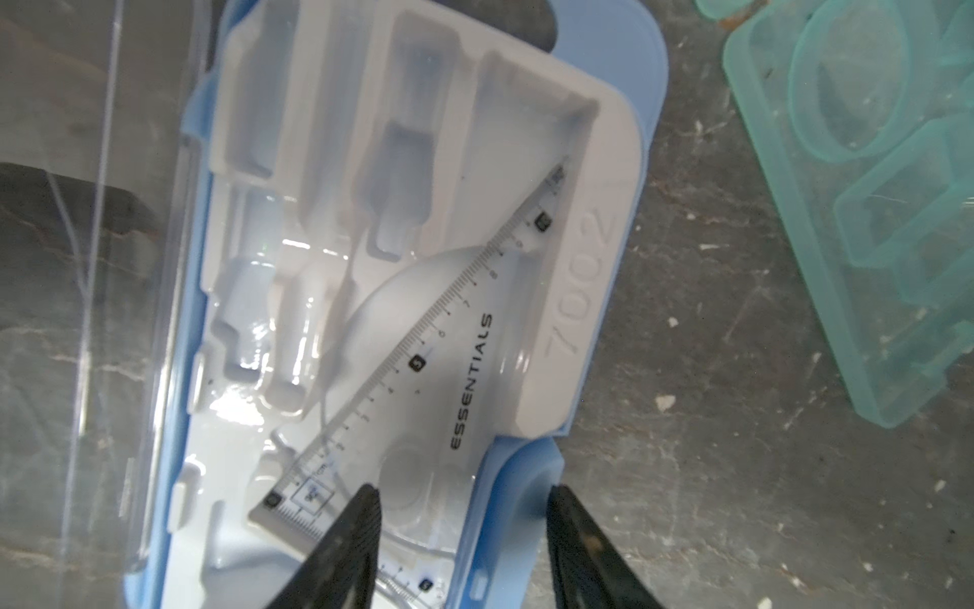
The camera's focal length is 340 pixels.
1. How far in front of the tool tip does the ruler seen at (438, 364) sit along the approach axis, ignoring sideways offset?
11 mm
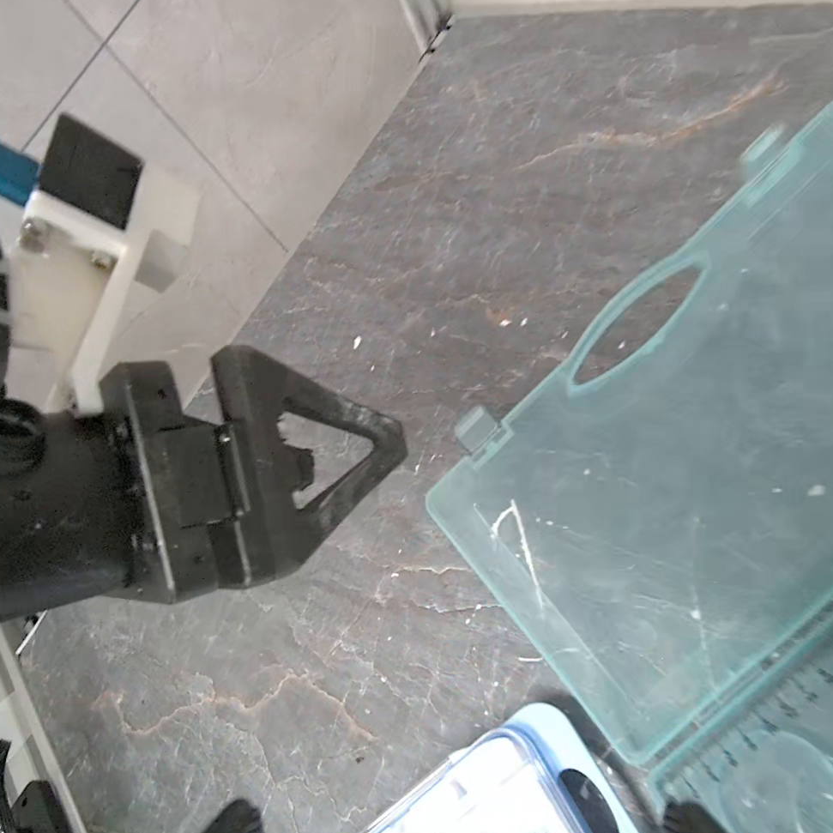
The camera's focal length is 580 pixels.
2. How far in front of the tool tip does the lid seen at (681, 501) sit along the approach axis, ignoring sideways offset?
206 mm
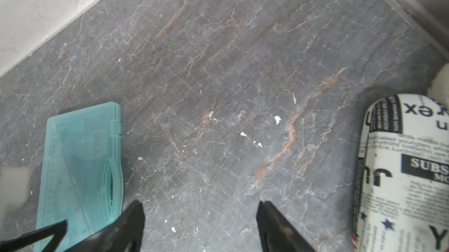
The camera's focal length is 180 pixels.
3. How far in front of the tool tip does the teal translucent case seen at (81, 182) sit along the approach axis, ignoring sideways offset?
149 mm
